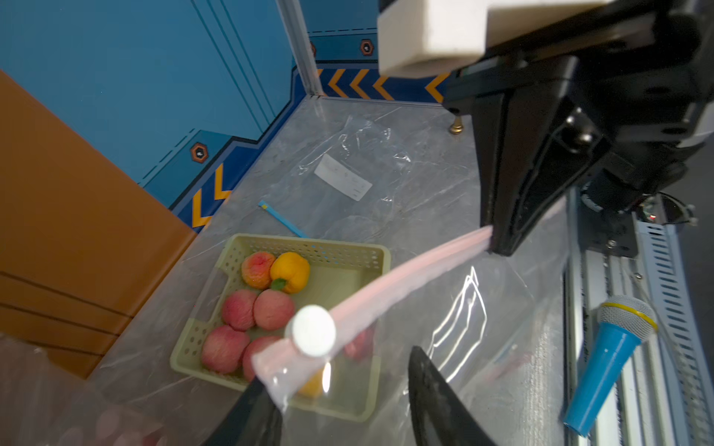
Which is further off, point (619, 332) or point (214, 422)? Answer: point (214, 422)
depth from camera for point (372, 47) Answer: 716 mm
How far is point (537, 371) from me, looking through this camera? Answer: 334 mm
